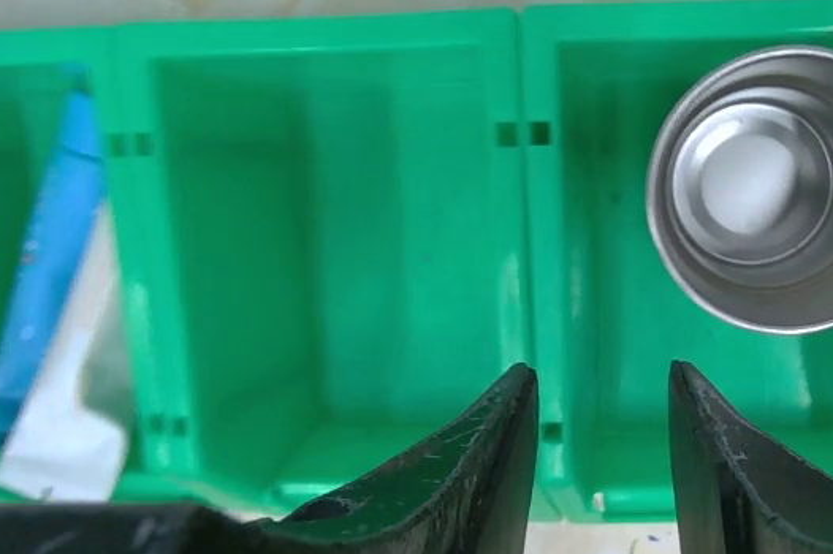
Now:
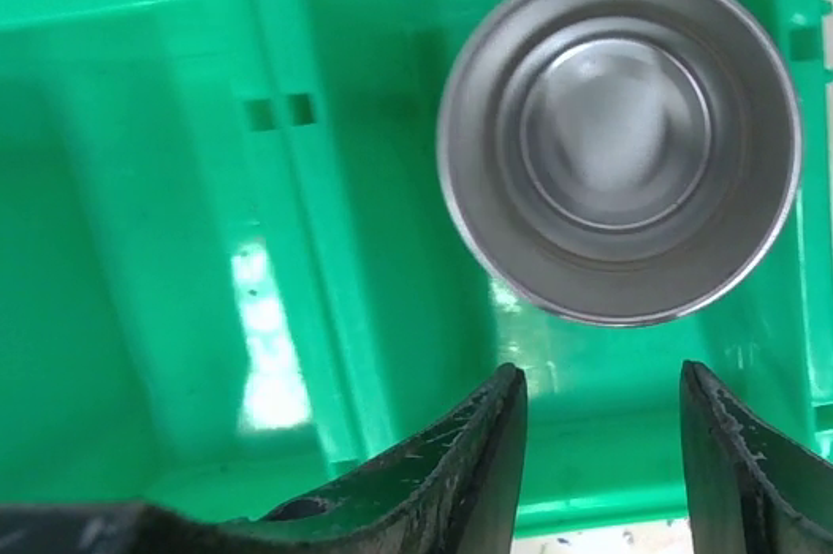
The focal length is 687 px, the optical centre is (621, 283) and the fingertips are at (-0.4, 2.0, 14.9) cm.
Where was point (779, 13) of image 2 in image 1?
out of view
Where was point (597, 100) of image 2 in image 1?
[739, 155]
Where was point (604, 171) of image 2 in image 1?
[737, 215]
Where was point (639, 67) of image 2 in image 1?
[779, 130]
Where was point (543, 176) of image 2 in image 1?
[699, 211]
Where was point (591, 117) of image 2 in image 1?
[730, 169]
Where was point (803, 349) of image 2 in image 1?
out of view
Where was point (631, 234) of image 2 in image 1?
[757, 269]
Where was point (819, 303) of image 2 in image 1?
out of view
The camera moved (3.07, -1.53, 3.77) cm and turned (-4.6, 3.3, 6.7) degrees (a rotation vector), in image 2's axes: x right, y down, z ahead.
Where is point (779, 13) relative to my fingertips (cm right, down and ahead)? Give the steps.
Same point in image 1: out of view, so can't triangulate
Depth ≈ 14.6 cm
Right of the camera = (x - centre x) * depth / focal length = (779 - 621) * 14.6 / 687 = 3.4 cm
Down from the camera = (y - centre y) * depth / focal length = (13 - 283) * 14.6 / 687 = -5.7 cm
From the fingertips = (right, down, depth) - fingertips = (3.4, -5.7, 14.6) - (-0.4, 2.0, 14.9) = (3.8, -7.7, -0.3) cm
Between the fingers? no
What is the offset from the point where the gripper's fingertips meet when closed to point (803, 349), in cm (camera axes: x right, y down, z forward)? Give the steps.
Same point in image 1: out of view, so can't triangulate
Depth ≈ 16.7 cm
Right of the camera = (x - centre x) * depth / focal length = (803 - 621) * 16.7 / 687 = 4.4 cm
Down from the camera = (y - centre y) * depth / focal length = (349 - 283) * 16.7 / 687 = 1.6 cm
From the fingertips = (right, down, depth) - fingertips = (4.4, 1.6, 16.7) - (-0.4, 2.0, 14.9) = (4.8, -0.4, 1.8) cm
Between the fingers? maybe
